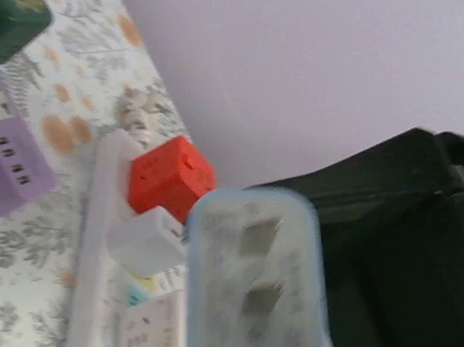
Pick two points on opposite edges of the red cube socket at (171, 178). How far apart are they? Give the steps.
True size ≈ 8.0 cm
Endpoints: (135, 211), (200, 154)
Apparent size = √((200 − 135)² + (211 − 154)²) = 86 px
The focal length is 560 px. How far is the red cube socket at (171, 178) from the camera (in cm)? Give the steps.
Distance from the camera = focal length × true size ÷ apparent size = 560 × 8.0 ÷ 86 = 52.1 cm
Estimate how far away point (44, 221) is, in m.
0.446
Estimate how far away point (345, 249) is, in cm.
19.0
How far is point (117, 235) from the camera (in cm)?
45.2
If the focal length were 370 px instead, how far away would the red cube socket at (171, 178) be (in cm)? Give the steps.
Distance from the camera = focal length × true size ÷ apparent size = 370 × 8.0 ÷ 86 = 34.4 cm
